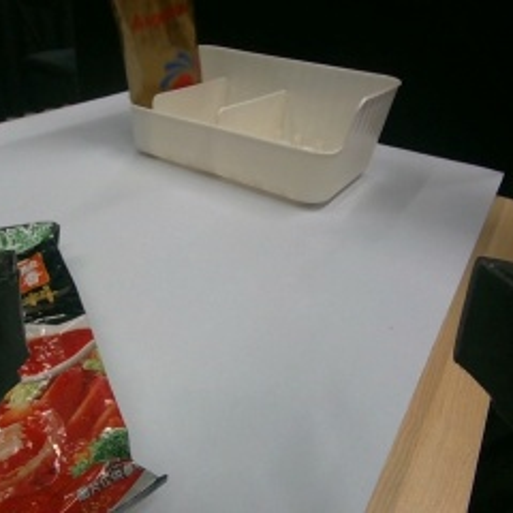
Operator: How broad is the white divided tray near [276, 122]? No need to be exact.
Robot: 209 mm
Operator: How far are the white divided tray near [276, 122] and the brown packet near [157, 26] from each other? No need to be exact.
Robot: 154 mm
